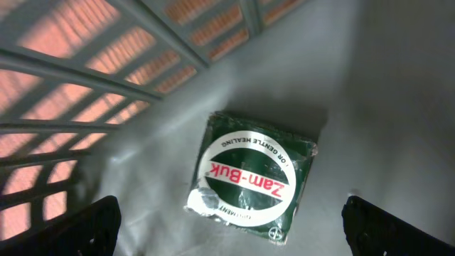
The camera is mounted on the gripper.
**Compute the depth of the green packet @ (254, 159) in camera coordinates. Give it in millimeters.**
134 millimeters

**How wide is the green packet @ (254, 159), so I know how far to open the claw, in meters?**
0.063 meters

